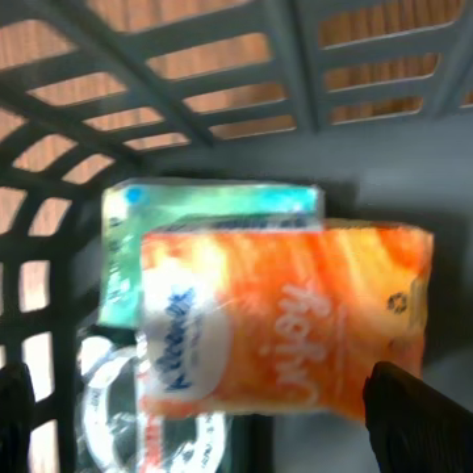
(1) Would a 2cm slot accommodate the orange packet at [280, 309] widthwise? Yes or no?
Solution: no
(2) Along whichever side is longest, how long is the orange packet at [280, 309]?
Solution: My estimate is 7.2cm.
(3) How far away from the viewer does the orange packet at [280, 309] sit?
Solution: 10.8cm.
